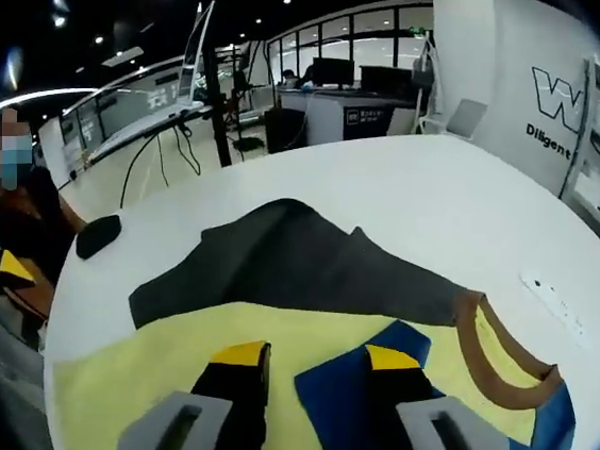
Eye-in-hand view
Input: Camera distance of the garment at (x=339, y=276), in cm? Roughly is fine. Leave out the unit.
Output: 19
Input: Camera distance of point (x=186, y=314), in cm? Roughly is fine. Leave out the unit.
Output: 16
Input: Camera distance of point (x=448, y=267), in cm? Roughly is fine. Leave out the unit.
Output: 19
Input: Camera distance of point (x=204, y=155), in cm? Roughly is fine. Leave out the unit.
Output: 297
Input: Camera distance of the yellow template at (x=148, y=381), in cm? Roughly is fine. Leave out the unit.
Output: 11
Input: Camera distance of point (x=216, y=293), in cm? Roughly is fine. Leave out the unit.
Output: 18
